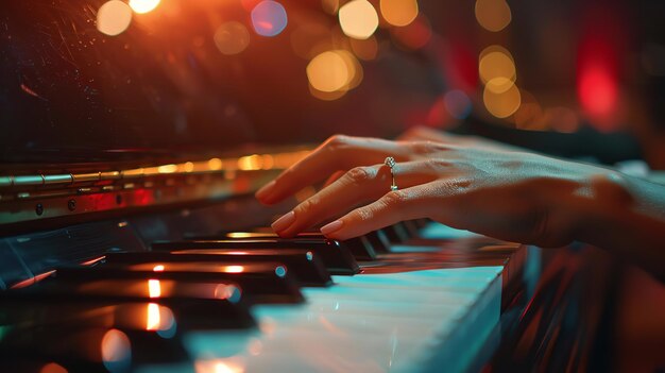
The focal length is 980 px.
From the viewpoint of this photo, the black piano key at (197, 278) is 36 centimetres away.
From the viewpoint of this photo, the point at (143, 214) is 46 centimetres away.
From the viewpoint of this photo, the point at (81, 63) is 44 centimetres away.
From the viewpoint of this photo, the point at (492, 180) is 45 centimetres away.
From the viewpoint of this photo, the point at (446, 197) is 44 centimetres away.
